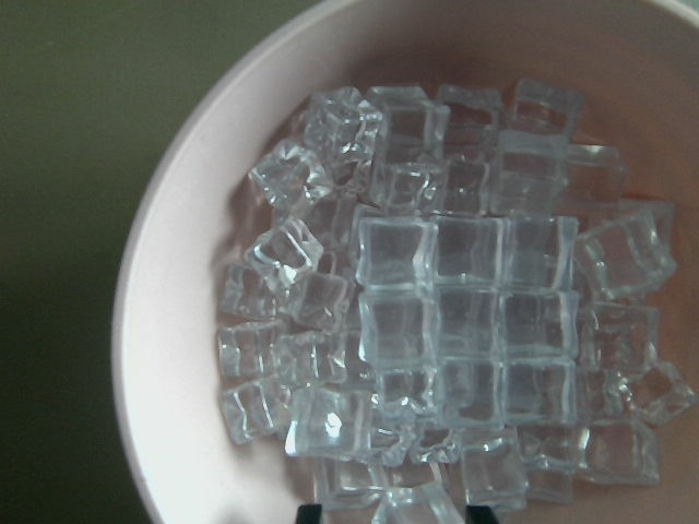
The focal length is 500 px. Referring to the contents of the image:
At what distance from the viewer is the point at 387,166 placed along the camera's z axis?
173mm

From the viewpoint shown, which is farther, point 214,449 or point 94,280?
point 94,280

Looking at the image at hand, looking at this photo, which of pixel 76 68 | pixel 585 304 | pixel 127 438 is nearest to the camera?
pixel 127 438

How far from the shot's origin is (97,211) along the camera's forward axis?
217 mm

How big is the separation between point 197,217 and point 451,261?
8.3 cm

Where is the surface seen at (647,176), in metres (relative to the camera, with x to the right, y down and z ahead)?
(0.106, -0.030, 0.180)

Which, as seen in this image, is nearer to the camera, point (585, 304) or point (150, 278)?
point (150, 278)

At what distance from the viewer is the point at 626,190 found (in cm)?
18.4

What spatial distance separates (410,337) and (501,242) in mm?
45

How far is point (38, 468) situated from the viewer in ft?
0.725

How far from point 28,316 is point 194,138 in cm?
14.5

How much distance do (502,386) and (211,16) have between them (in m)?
0.190

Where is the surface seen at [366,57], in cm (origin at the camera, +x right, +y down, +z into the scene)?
(0.5, -6.3, 15.6)

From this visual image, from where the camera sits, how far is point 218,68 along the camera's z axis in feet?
0.710

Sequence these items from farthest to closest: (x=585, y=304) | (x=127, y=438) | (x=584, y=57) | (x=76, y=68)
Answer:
(x=76, y=68)
(x=585, y=304)
(x=584, y=57)
(x=127, y=438)

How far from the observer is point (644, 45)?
14.2 cm

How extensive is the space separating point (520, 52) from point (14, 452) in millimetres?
258

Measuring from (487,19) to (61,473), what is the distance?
246 mm

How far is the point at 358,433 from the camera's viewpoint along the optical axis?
0.566ft

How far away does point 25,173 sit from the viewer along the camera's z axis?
215 mm

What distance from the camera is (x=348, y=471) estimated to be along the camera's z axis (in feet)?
0.578

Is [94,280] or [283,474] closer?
[283,474]

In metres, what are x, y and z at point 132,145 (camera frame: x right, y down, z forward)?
(-0.093, -0.049, 0.216)
